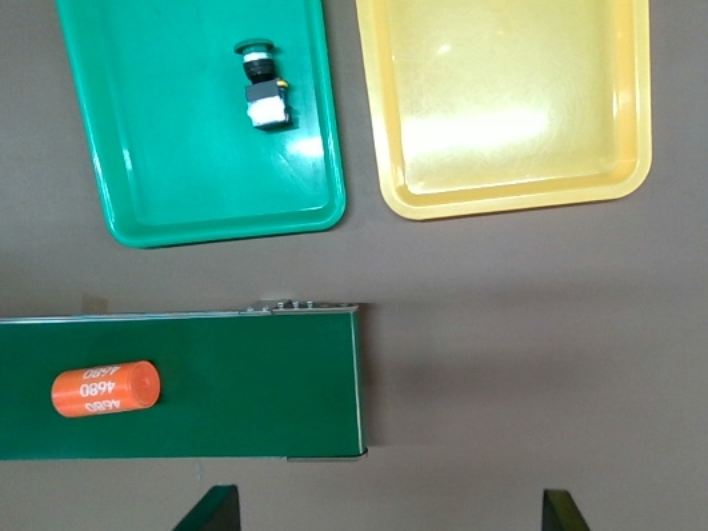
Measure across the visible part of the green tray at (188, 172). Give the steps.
Actual span ≈ 25.2 cm
Edges: (84, 121), (331, 97)
Apparent span = √((331 - 84)² + (121 - 97)²) = 248 px
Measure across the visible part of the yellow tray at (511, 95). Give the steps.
Actual span ≈ 26.7 cm
Edges: (371, 106), (649, 100)
Apparent span = √((649 - 371)² + (106 - 100)²) = 278 px
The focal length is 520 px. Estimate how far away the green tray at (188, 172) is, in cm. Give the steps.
Depth = focal length · actual span / apparent span = 520 · 25.2 / 248 = 52.8 cm
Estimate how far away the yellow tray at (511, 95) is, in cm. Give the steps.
Depth = focal length · actual span / apparent span = 520 · 26.7 / 278 = 49.9 cm
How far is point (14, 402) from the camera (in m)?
0.53
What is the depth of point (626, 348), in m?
0.56
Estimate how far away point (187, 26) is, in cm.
51.0
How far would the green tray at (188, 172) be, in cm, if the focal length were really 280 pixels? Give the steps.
Depth = focal length · actual span / apparent span = 280 · 25.2 / 248 = 28.5 cm
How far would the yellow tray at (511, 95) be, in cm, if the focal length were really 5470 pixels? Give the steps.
Depth = focal length · actual span / apparent span = 5470 · 26.7 / 278 = 525.4 cm
